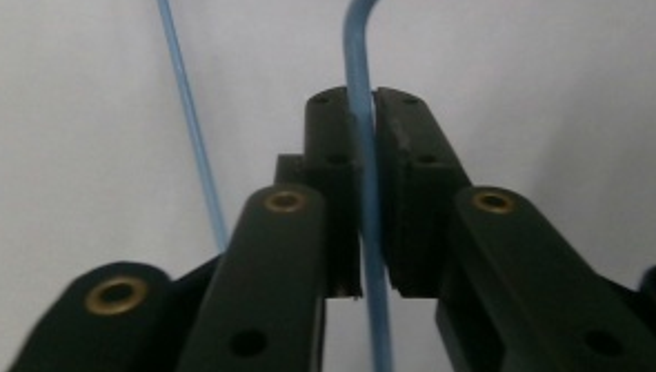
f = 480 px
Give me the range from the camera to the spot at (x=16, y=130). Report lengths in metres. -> 0.185 m.
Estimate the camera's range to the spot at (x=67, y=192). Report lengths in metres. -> About 0.183 m.
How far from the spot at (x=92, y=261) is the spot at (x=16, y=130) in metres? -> Close to 0.060 m.
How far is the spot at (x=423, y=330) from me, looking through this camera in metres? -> About 0.195 m.
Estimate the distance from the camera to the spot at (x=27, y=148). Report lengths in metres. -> About 0.184 m.
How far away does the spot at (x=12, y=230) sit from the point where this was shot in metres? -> 0.175 m or so.
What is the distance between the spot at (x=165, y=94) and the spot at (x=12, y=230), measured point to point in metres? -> Roughly 0.076 m in a straight line.
